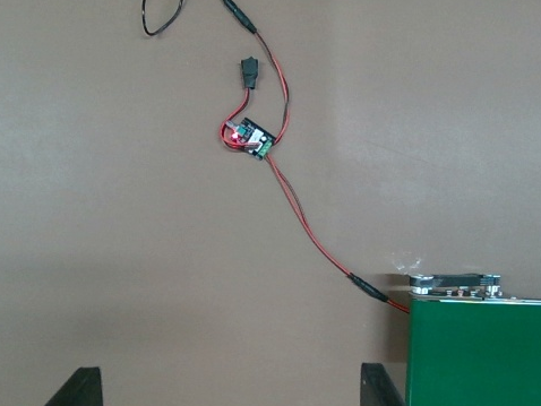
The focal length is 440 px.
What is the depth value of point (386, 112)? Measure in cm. 57.9 centimeters.
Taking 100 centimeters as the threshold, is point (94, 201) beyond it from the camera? No.
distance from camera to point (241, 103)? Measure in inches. 22.5 inches.
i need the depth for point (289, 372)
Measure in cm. 57.5 centimeters.
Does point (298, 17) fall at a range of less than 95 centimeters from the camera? Yes.
